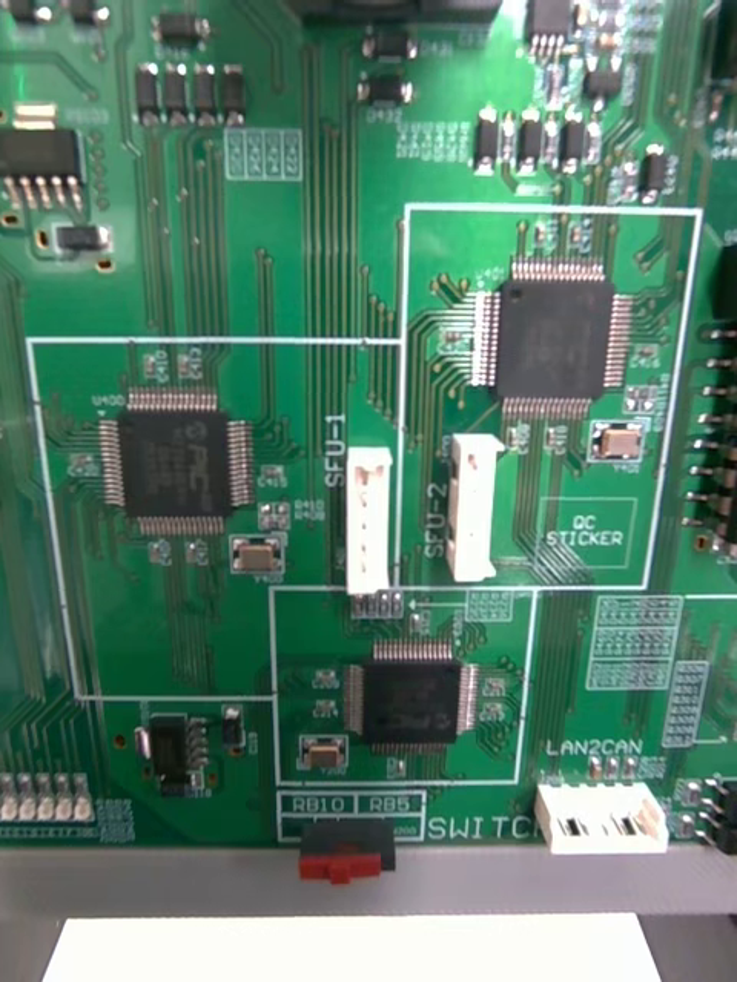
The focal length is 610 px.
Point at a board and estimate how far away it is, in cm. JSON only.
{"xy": [418, 424], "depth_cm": 5.5}
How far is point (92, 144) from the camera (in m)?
0.048
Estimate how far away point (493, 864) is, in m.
0.069
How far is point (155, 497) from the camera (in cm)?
5.6
